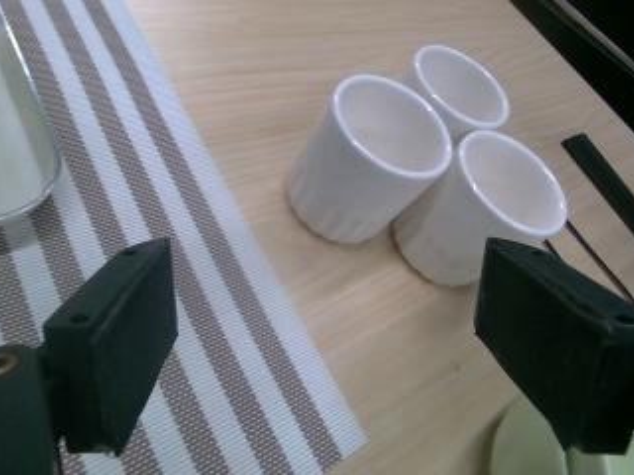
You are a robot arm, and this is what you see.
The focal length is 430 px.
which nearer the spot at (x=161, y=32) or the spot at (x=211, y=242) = The spot at (x=211, y=242).
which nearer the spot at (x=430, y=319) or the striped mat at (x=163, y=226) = The striped mat at (x=163, y=226).
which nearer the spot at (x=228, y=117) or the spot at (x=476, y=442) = The spot at (x=476, y=442).
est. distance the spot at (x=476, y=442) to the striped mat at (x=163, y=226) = 19 centimetres.
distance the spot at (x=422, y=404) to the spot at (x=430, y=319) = 5 centimetres.
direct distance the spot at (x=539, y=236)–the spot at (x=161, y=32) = 25 centimetres.
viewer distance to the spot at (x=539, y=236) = 21 centimetres.
